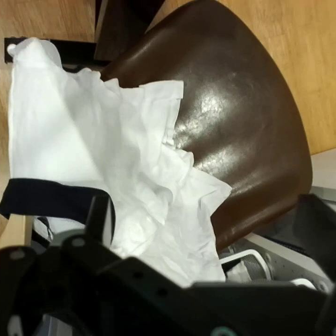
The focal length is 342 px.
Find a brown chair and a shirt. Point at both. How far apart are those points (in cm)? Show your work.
Brown chair: at (243, 107), depth ≈ 80.8 cm
Shirt: at (60, 135), depth ≈ 35.8 cm
Offset across the image ≈ 34.7 cm
Depth offset = 80.8 − 35.8 = 45.0 cm
Total distance = √(offset across the image² + depth offset²) = √(34.7² + 45.0²) = 56.8 cm
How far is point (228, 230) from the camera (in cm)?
81.9
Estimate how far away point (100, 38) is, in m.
0.811
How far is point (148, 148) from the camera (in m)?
0.745
